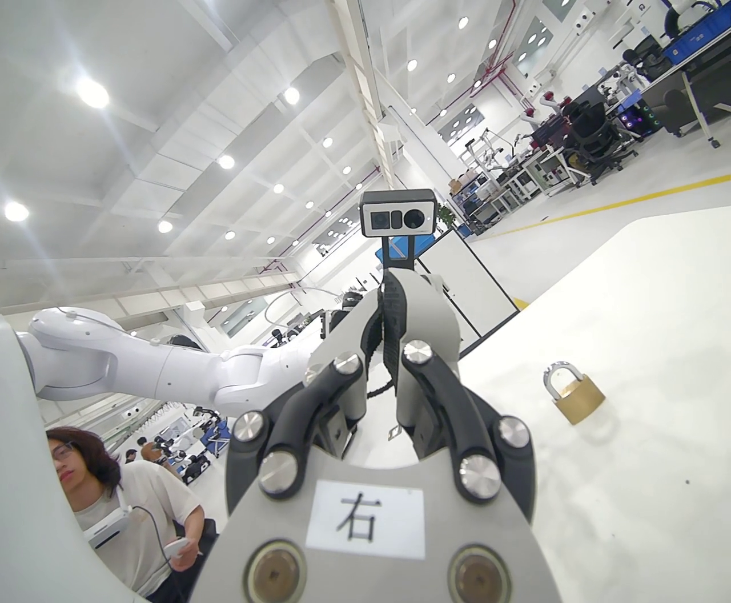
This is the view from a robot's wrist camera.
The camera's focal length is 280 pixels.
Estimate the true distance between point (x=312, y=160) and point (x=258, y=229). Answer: 5.7 feet
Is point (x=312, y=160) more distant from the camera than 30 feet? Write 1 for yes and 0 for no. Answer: 0
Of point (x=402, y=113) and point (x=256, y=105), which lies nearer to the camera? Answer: point (x=256, y=105)
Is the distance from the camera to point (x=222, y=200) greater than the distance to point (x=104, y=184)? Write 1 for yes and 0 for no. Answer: 1
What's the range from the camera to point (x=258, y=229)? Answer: 18.0 feet
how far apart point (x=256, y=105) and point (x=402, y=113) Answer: 9.9 feet
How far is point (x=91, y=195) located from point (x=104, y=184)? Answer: 0.6 feet
